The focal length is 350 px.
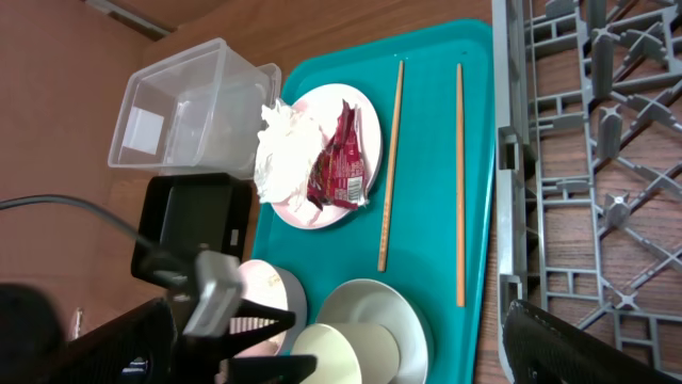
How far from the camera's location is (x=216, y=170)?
19.57 inches

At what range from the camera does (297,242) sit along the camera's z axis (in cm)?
44.6

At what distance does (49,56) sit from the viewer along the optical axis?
2.617ft

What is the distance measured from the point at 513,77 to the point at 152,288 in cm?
67.4

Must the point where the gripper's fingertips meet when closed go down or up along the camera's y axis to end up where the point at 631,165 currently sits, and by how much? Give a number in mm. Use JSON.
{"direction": "up", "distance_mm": 53}

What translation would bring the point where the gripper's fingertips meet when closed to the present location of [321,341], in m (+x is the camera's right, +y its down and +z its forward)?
(-0.013, 0.089, 0.188)

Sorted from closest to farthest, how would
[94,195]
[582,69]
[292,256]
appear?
[582,69], [292,256], [94,195]

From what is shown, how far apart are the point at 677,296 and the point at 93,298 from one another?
3.274 ft

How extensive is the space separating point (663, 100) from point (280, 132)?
14.55 inches

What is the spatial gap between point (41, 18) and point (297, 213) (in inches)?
32.65

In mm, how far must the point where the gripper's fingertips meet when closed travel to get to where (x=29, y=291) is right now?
180

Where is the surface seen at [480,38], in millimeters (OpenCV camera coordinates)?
(144, -153, 347)

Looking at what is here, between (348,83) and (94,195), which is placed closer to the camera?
(348,83)

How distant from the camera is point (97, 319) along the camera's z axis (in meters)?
0.763

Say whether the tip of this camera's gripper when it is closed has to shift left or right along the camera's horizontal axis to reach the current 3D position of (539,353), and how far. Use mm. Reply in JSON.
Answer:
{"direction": "right", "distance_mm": 47}

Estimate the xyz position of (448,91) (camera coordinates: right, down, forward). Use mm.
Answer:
(116, -104, 362)

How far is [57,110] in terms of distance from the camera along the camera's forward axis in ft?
2.651

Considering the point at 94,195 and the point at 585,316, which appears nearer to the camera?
the point at 585,316

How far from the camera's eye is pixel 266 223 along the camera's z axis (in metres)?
0.482

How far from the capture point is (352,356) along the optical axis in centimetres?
26.7

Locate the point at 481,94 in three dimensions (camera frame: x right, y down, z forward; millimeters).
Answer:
(141, -95, 339)

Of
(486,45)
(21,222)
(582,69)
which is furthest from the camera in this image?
(21,222)

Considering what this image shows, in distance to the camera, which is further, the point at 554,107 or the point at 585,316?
the point at 554,107

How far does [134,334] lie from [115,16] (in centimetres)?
109.7

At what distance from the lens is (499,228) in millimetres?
214

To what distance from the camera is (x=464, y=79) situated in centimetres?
35.3

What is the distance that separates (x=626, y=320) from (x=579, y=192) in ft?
0.312
